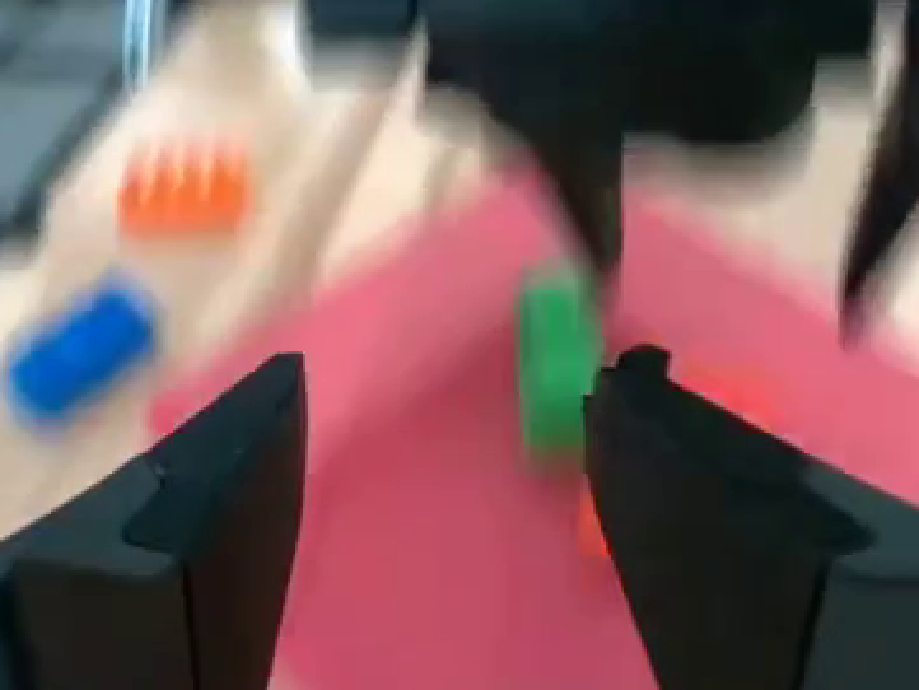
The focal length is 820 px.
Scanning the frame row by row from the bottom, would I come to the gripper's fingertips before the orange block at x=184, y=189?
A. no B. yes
B. yes

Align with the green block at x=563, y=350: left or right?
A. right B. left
A. right

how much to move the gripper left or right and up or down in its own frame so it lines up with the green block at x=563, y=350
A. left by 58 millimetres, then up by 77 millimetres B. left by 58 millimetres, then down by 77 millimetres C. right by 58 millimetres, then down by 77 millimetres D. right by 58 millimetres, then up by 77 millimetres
C. right by 58 millimetres, then down by 77 millimetres

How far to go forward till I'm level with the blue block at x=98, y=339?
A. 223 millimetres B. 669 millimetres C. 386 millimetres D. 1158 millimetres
A. 223 millimetres

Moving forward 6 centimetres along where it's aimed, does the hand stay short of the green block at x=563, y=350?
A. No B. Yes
B. Yes

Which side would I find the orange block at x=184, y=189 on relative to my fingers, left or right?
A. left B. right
A. left

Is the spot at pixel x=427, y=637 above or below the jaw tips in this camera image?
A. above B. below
B. below

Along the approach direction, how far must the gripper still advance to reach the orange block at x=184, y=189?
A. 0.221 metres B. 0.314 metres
B. 0.314 metres

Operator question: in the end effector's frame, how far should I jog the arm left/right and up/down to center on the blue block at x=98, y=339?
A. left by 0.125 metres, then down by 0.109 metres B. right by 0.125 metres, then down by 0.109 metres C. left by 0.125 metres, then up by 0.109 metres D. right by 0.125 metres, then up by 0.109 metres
A. left by 0.125 metres, then down by 0.109 metres

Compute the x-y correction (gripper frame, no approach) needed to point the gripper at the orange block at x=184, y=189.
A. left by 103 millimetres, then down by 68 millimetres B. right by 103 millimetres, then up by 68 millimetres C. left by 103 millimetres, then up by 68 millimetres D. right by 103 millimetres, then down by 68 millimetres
A. left by 103 millimetres, then down by 68 millimetres

